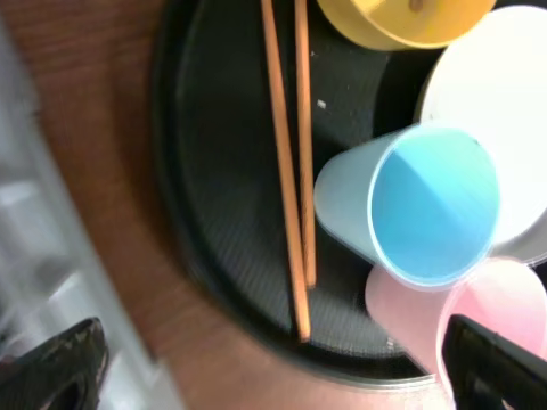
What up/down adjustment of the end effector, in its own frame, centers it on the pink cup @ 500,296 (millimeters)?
Down by 63 millimeters
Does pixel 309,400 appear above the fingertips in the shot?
No
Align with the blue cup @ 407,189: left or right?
Right
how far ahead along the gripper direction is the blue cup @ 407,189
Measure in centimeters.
13.7 centimeters
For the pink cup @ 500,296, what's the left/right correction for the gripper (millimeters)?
Right by 125 millimeters
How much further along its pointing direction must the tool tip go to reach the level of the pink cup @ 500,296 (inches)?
3.6 inches
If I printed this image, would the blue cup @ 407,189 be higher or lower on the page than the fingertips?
Higher
